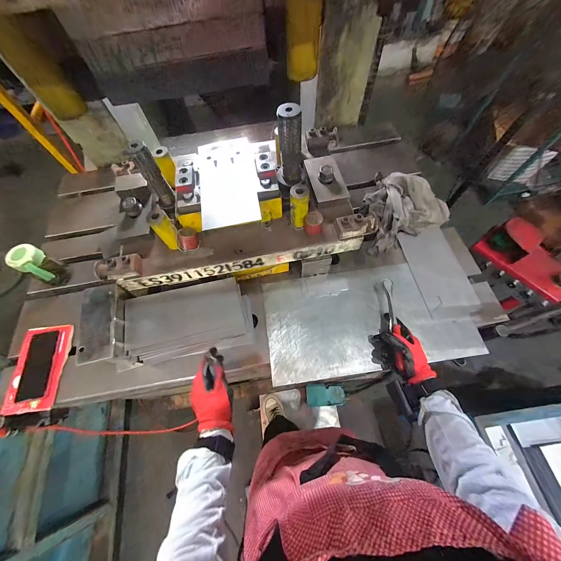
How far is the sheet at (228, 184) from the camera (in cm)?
54.1
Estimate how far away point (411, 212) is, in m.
0.662
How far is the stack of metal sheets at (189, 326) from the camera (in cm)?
58.0
